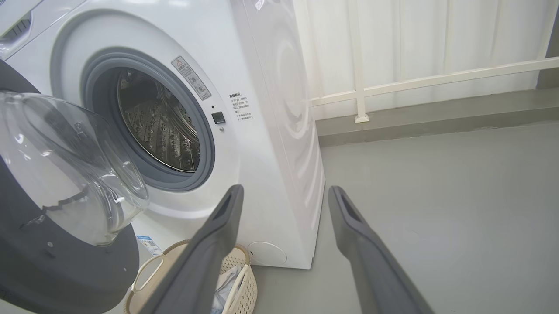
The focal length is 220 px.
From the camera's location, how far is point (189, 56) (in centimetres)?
35.5

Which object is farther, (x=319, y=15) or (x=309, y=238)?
(x=319, y=15)

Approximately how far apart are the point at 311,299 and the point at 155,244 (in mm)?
537

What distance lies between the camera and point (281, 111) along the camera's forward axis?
1.455 ft

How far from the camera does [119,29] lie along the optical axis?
362 mm

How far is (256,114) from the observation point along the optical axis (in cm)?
36.0

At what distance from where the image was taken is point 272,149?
1.285ft

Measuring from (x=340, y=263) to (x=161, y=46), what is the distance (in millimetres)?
637

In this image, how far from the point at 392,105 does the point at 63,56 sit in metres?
1.363

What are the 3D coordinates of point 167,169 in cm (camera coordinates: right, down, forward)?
(-31.6, -1.5, 61.4)

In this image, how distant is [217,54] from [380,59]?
99.9cm

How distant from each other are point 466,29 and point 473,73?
0.633 ft

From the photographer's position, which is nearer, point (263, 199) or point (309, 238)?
point (263, 199)

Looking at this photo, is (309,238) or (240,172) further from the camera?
(309,238)

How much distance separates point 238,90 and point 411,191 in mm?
685

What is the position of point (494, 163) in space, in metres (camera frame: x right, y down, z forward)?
(0.768, -0.041, 0.736)

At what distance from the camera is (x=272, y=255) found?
1.888 ft

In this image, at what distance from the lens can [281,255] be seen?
1.854 ft

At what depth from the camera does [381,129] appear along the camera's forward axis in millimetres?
1067

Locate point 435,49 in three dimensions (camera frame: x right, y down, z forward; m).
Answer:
(0.713, -0.570, 0.947)

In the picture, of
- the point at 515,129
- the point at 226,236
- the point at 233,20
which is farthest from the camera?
the point at 515,129

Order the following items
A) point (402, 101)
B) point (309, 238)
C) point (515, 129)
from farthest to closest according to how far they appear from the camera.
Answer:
point (402, 101) → point (515, 129) → point (309, 238)

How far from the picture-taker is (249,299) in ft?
1.671
